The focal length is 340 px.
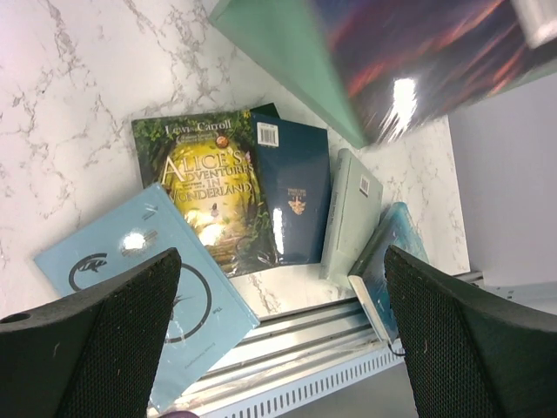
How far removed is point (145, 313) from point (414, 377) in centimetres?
9.4

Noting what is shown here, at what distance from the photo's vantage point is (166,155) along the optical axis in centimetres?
42.3

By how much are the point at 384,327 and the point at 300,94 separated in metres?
0.413

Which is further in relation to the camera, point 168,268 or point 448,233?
point 448,233

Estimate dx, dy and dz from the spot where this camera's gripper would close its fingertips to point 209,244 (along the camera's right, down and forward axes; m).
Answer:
(-0.092, 0.023, 0.279)

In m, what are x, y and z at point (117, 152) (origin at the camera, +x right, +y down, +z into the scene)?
(-0.203, -0.071, 0.413)

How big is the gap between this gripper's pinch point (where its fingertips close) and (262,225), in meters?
0.302

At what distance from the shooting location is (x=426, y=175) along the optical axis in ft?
2.566

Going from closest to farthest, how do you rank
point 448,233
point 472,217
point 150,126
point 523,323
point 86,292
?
point 523,323
point 86,292
point 150,126
point 448,233
point 472,217

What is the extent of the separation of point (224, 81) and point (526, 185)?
70.6 centimetres

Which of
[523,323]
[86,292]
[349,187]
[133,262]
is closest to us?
[523,323]

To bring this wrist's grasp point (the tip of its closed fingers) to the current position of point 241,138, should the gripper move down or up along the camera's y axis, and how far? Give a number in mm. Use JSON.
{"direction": "up", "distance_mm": 116}

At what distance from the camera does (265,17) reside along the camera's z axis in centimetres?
54.9

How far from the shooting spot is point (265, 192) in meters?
0.457

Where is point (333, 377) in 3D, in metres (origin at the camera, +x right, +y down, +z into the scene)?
(0.081, 0.269, 0.547)

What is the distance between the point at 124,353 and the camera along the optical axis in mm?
99

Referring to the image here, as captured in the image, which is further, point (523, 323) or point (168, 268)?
point (168, 268)

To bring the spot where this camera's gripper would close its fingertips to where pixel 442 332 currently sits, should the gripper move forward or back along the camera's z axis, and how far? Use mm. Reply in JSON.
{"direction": "back", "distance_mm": 55}

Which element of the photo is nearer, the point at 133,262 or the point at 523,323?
the point at 523,323

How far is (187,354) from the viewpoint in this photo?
0.393 m

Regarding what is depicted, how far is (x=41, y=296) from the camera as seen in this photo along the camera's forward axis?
35.1 centimetres

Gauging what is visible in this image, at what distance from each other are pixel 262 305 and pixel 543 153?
27.65 inches

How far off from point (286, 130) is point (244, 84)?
102mm

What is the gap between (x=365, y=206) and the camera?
23.24 inches

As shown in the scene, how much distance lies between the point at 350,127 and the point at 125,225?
0.420 metres

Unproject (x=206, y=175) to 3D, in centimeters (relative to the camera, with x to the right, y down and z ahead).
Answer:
(-9.8, -4.5, 43.6)

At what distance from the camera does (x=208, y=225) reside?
43.0cm
